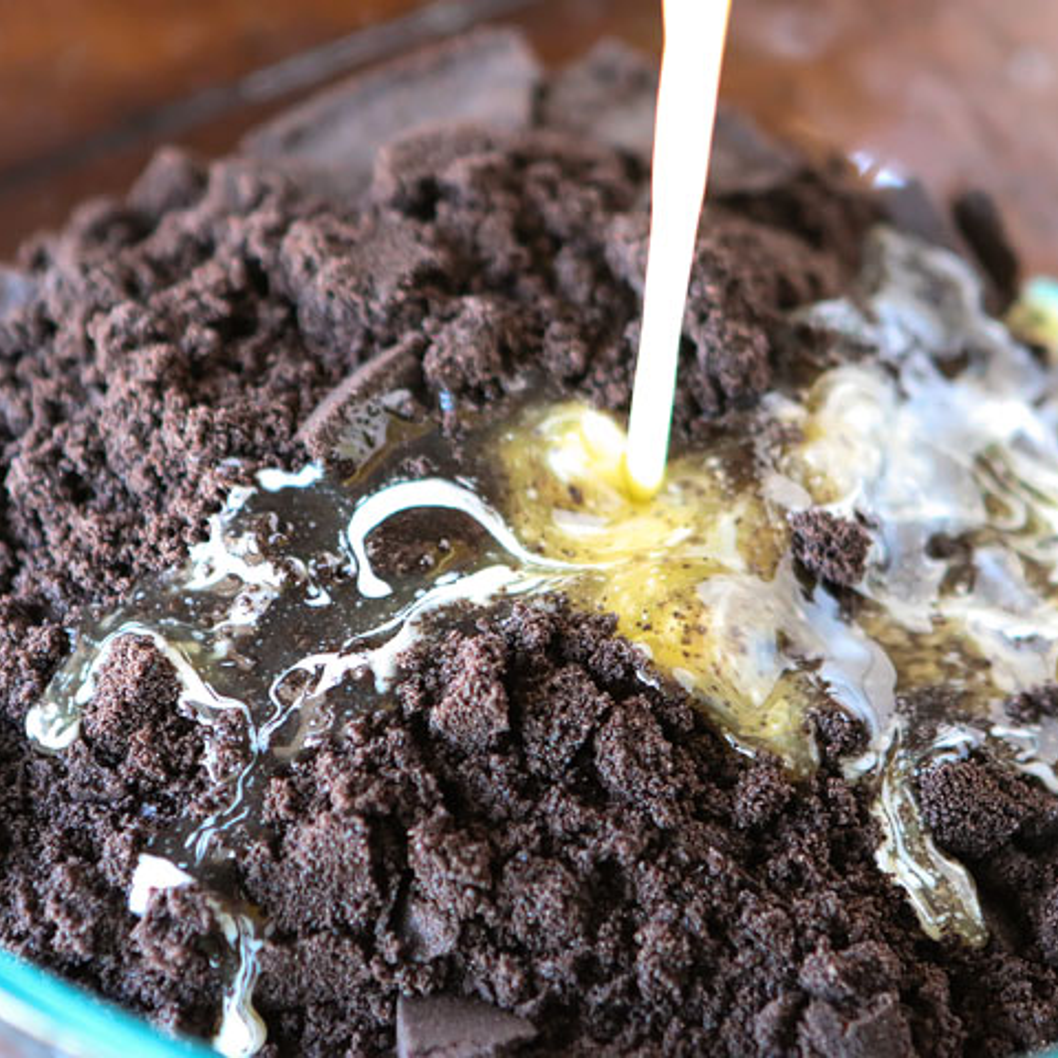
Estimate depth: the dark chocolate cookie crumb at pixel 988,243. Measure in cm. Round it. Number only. 26
